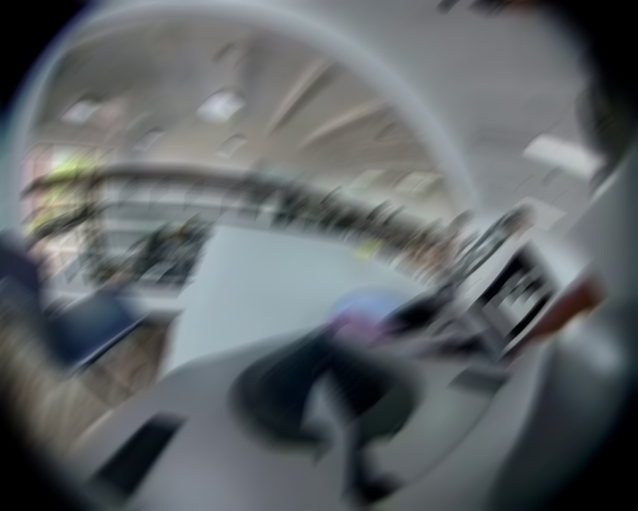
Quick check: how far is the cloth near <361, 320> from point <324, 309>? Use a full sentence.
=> The segment joining the cloth near <361, 320> and point <324, 309> has a length of 11.1 centimeters.
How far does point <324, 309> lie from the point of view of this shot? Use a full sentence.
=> The camera depth at point <324, 309> is 27.6 centimeters.
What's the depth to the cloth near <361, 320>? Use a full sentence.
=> The camera is separated from the cloth near <361, 320> by 17.6 centimeters.
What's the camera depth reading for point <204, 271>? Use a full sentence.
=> Point <204, 271> is at a depth of 27.1 centimeters.
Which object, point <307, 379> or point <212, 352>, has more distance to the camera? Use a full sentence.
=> Of the two, point <307, 379> and point <212, 352>, the farther is point <212, 352>.
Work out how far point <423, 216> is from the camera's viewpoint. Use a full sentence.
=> Relative to the camera, point <423, 216> sits at a depth of 501.7 centimeters.
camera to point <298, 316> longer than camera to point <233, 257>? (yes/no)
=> no
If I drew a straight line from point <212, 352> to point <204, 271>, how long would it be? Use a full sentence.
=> Measured point to point, point <212, 352> and point <204, 271> are 19.7 centimeters apart.
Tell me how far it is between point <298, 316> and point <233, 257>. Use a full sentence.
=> In the real scene, point <298, 316> and point <233, 257> are separated by 24.8 centimeters, point to point.
